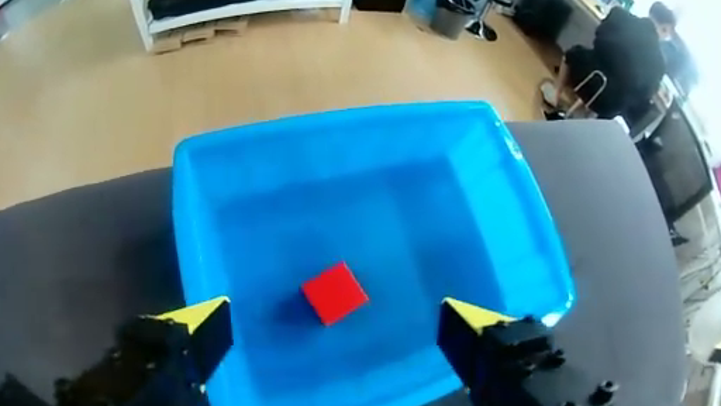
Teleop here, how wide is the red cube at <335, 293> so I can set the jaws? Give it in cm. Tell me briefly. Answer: The breadth of the red cube at <335, 293> is about 3.0 cm.
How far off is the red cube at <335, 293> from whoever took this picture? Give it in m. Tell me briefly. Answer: From the viewpoint of this photo, the red cube at <335, 293> is 0.167 m away.
